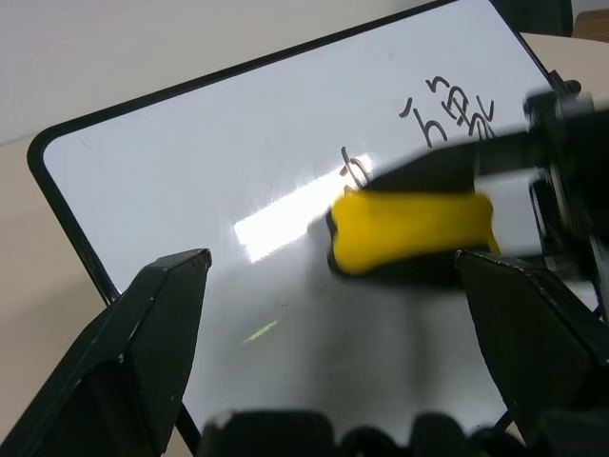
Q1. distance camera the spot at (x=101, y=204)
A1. 0.135 metres

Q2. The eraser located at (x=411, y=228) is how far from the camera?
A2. 0.142 metres

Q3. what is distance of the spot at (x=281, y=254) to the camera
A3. 0.154 metres

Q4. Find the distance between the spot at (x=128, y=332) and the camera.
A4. 0.063 metres

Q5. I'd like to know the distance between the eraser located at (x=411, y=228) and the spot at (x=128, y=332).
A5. 0.107 metres

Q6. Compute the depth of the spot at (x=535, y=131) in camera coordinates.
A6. 0.128 metres

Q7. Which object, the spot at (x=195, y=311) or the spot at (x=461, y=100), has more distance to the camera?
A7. the spot at (x=461, y=100)

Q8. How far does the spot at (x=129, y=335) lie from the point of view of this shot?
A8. 0.063 metres

